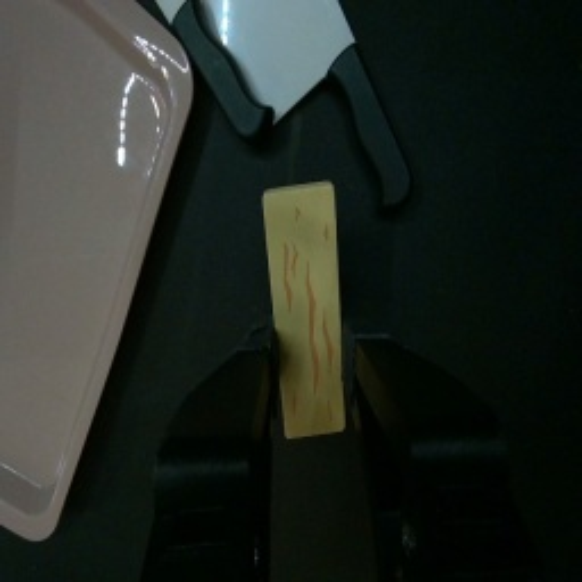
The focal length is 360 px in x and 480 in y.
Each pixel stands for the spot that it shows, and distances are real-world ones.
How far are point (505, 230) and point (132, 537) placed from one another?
0.242m

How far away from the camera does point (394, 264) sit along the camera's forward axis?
18.0cm

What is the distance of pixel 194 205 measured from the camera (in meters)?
0.182

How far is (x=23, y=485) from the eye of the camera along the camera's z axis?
20.1 cm

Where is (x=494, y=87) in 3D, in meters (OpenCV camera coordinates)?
(0.095, -0.072, 0.165)

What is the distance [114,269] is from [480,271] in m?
0.185

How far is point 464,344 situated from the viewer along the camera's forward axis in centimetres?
18.2

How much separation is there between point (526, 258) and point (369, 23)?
0.373ft

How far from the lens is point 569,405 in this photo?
18.2 cm

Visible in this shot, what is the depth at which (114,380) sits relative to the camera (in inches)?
7.80

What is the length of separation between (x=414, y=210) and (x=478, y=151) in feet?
0.118

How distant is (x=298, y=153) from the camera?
0.175 metres

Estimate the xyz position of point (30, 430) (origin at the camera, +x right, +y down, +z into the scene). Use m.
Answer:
(-0.146, 0.059, 0.199)

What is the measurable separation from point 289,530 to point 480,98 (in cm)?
19.8

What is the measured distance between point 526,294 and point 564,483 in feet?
0.268

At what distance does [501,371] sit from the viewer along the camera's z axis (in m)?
0.182

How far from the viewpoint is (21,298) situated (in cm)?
18.8

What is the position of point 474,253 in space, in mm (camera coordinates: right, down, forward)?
(91, -14, 176)
